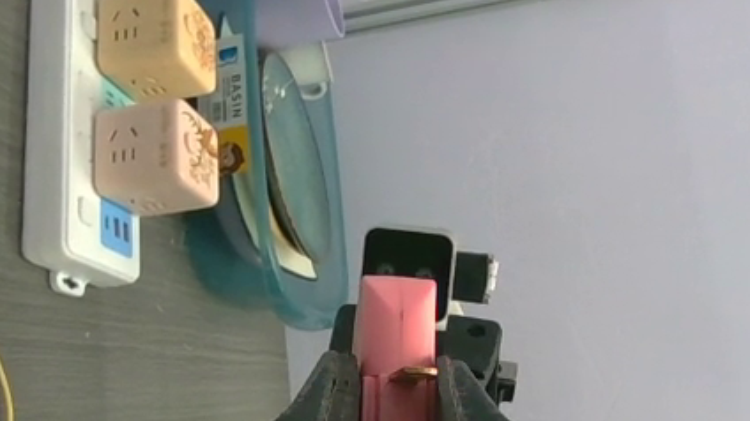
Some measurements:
Moving sideways at a steady speed, the beige adapter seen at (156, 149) would exit the picture quickest by heading which way, right or left?
left
Sorting detections by x descending, would the beige adapter come after or before an object sitting exactly at the image centre?
after
